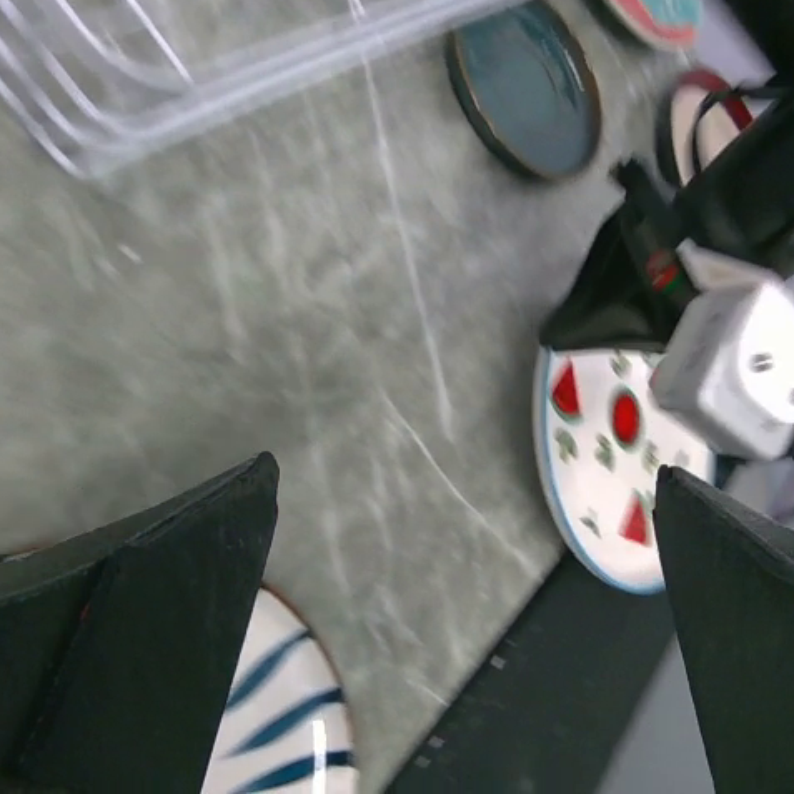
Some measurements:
### If the robot turns its camera a little to the left, does the watermelon-print plate at [601, 435] move toward the middle of the view?
No.

### With columns numbered from the right edge, is the column shift that would bring the watermelon-print plate at [601, 435] to the centre negative or positive?
Positive.

### With col = 1 - int(2 * x / width), which index would the dark teal plate at [523, 82] get, column 1 or column 0?
Column 0.

### To centre the dark teal plate at [523, 82] by extending the frame, which side should I extend, right or left?
Right.

